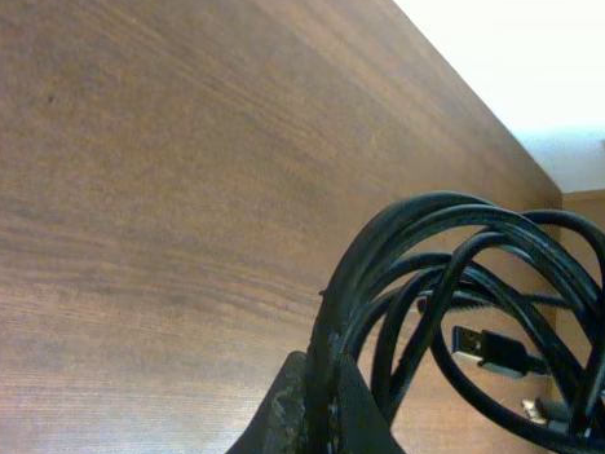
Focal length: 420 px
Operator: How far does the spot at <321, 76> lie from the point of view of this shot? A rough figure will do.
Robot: 436 mm
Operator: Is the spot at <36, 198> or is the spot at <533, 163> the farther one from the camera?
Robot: The spot at <533, 163>
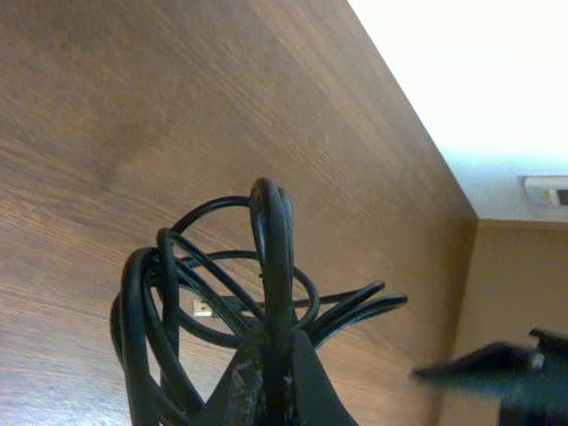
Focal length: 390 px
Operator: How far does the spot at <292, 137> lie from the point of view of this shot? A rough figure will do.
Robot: 467 mm
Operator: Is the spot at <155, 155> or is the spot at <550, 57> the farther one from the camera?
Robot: The spot at <550, 57>
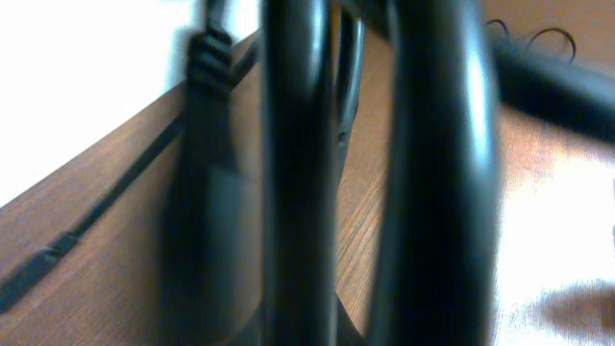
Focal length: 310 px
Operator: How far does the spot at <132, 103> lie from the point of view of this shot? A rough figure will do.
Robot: 500 mm
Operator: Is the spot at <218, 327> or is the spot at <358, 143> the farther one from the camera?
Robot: The spot at <358, 143>
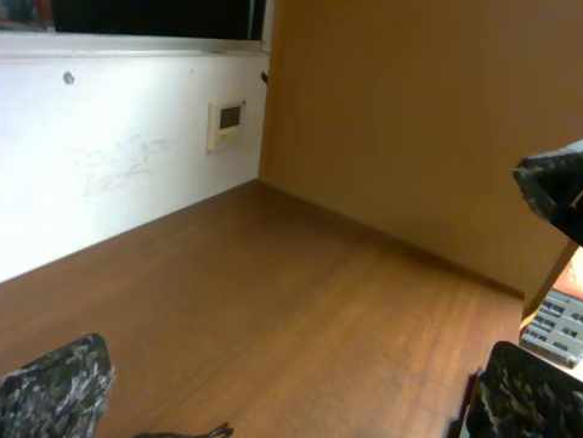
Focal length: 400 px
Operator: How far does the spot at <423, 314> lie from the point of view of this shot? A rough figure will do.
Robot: 798 mm
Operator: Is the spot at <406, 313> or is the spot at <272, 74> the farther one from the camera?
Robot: The spot at <272, 74>
